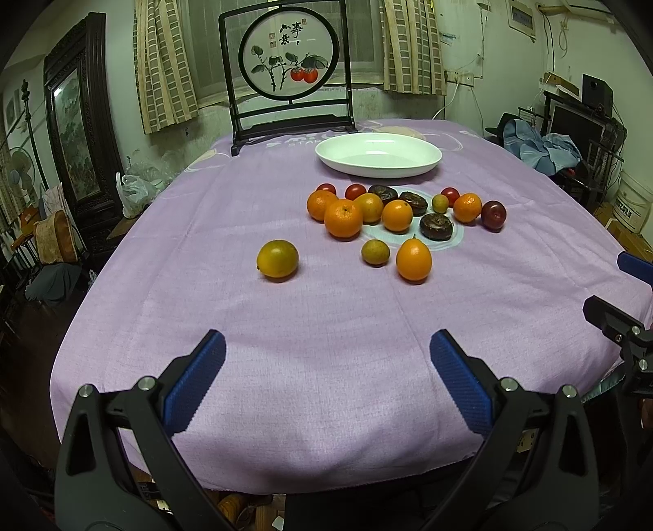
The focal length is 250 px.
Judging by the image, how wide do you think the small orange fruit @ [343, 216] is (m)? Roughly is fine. Approx. 0.04 m.
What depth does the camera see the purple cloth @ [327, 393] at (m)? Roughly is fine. Approx. 0.15 m.
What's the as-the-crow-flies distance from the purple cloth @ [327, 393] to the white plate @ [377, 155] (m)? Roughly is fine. Approx. 0.48 m.
